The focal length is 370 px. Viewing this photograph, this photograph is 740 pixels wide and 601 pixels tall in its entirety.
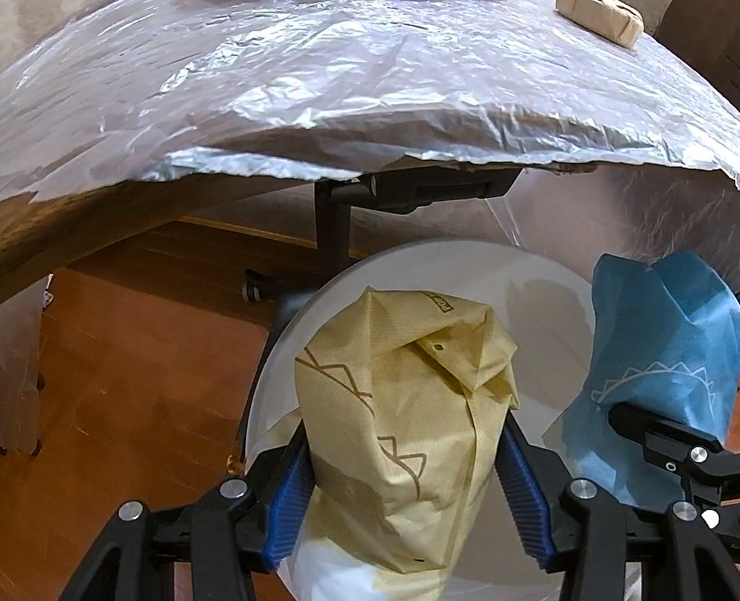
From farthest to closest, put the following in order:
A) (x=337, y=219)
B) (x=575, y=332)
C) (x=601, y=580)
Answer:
(x=337, y=219), (x=575, y=332), (x=601, y=580)

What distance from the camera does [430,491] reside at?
8.2 cm

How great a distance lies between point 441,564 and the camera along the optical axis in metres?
0.09

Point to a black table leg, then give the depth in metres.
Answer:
[332,230], 0.595 metres

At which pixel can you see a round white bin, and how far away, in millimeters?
(553, 277), 223 millimeters

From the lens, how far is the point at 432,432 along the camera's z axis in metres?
0.09

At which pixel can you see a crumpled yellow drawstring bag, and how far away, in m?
(409, 419), 0.089 m

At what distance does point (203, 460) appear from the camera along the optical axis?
30.20 inches

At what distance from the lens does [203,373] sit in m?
0.86

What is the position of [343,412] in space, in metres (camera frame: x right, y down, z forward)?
(-0.007, 0.027, 0.084)

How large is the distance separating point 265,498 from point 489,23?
0.500ft

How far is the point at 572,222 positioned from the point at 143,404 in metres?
1.06

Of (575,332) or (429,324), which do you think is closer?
(429,324)

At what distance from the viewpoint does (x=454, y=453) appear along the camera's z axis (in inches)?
3.39

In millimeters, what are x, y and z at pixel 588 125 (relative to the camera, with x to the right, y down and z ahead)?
(44, -38, 60)

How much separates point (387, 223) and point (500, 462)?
0.64 metres

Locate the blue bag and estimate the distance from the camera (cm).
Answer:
[660, 360], 10.9 cm

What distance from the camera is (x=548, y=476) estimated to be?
0.07 metres

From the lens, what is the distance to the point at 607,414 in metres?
0.12

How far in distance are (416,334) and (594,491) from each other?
0.06 meters

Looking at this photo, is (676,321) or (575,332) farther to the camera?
(575,332)
